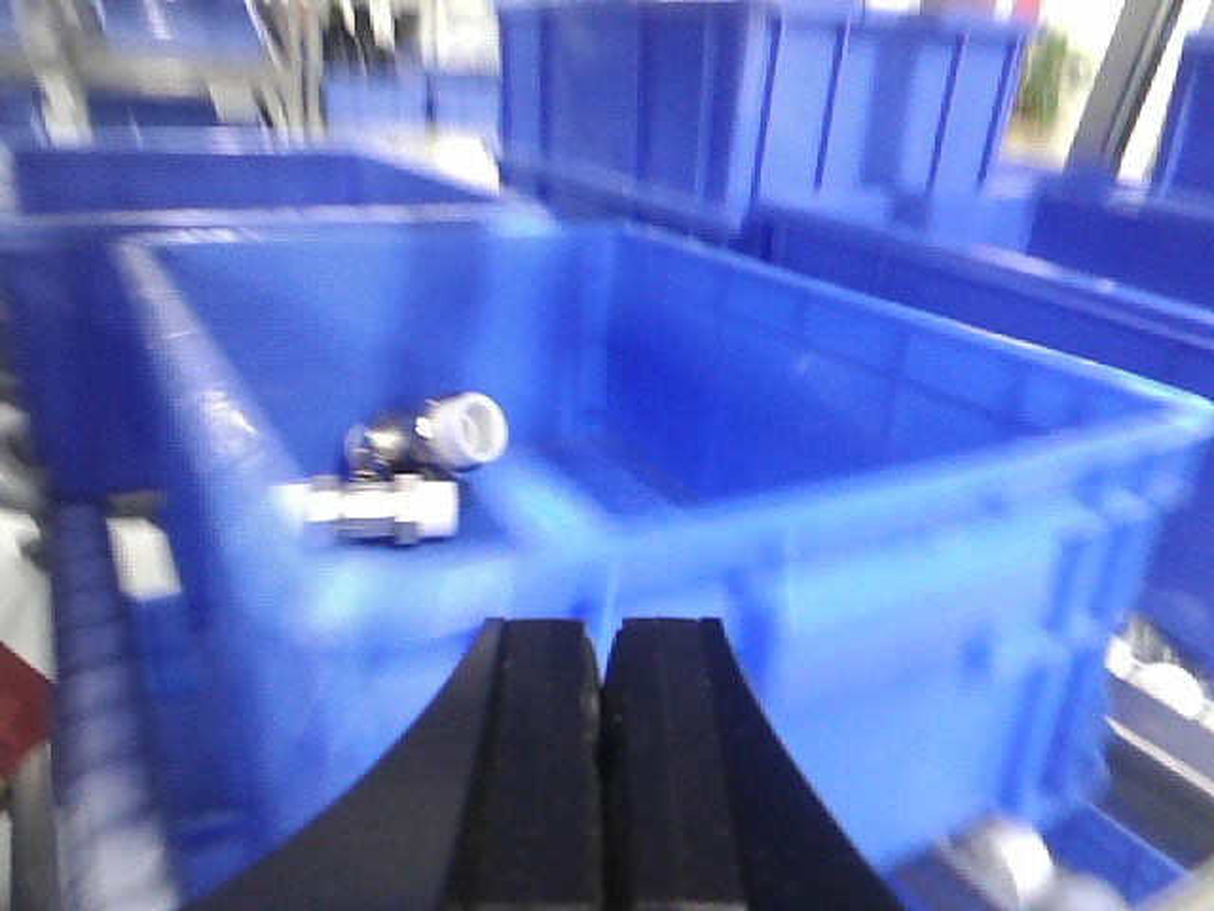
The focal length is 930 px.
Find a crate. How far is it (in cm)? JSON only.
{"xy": [680, 112], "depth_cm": 74.4}
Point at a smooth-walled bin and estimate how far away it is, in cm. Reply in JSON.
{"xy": [913, 503], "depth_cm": 25.4}
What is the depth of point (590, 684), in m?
0.095
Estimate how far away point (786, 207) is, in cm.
71.8
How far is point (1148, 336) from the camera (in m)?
0.471
